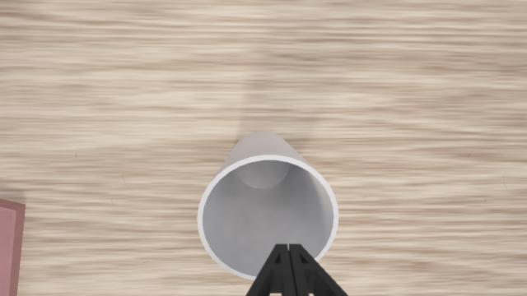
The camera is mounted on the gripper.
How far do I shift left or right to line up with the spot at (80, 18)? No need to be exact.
0.16 m left or so.

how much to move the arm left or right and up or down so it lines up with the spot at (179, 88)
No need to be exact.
Shift it 0.08 m left and 0.04 m up.

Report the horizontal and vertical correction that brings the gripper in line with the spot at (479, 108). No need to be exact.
Move 0.19 m right and 0.02 m up to align with the spot at (479, 108).

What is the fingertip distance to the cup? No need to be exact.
That's about 0.15 m.

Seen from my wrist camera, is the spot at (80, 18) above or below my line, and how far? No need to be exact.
I'd say 0.10 m up.

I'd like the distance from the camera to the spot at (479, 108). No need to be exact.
It's roughly 0.28 m from the lens.

